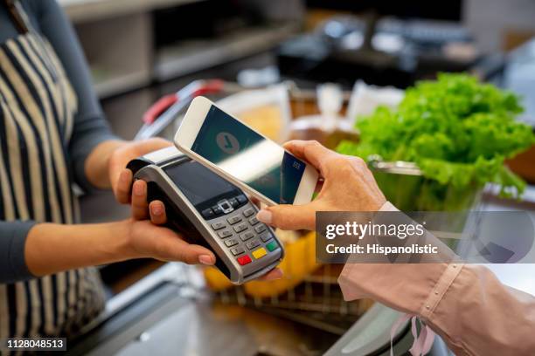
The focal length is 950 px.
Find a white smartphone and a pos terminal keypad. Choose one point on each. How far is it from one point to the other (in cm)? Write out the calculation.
White smartphone: at (245, 156), depth ≈ 83.7 cm
Pos terminal keypad: at (241, 229), depth ≈ 84.7 cm
Difference in the image plane ≈ 6.5 cm
Depth difference = 84.7 − 83.7 = 1.0 cm
Total distance = √(difference in the image plane² + depth difference²) = √(6.5² + 1.0²) = 6.6 cm
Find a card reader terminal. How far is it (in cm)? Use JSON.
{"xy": [210, 213], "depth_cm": 83.9}
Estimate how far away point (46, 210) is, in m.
1.101
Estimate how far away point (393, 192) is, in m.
0.997
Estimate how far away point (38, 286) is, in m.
1.096
